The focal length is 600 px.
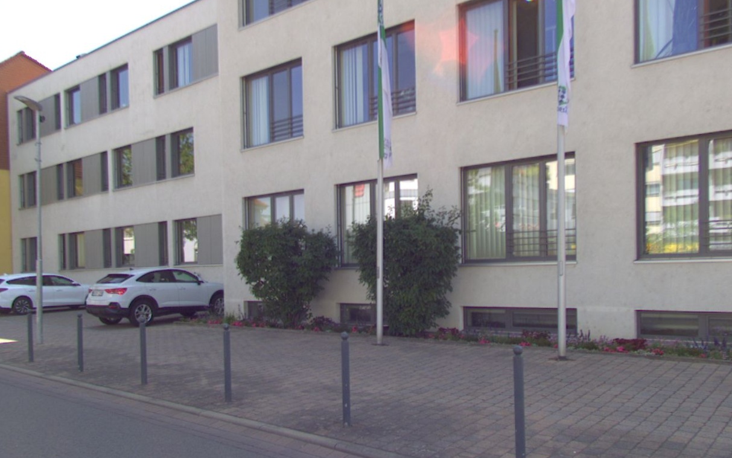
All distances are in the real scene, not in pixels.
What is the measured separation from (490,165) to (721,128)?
13.1 ft

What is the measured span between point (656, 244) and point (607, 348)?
7.94ft

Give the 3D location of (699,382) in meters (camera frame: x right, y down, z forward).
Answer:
(3.98, 1.80, 7.27)

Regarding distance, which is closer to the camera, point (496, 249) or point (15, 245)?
point (496, 249)

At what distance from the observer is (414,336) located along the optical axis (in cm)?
1175

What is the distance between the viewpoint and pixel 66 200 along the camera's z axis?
92.2 feet

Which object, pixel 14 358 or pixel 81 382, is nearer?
pixel 81 382

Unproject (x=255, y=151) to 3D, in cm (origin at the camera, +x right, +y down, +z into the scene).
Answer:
(-299, -200, 1630)

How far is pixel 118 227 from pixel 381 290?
58.5ft

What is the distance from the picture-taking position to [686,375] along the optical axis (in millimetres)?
7547

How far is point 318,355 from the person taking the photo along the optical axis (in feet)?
33.4

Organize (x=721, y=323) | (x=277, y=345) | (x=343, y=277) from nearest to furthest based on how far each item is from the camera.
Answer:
(x=721, y=323), (x=277, y=345), (x=343, y=277)

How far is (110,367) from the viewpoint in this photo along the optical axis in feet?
31.1

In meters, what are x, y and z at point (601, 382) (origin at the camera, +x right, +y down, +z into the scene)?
(2.89, 1.83, 7.40)

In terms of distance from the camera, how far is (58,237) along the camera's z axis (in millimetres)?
28563

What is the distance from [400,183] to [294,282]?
3.24 meters

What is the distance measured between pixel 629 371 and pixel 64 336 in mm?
12839

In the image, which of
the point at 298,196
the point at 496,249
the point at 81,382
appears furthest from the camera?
the point at 298,196

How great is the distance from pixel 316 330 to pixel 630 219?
6.56 metres

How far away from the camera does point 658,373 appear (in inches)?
306

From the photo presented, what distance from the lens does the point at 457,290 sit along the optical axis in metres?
12.4

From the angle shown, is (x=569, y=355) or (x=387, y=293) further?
(x=387, y=293)

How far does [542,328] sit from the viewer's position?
11517 mm
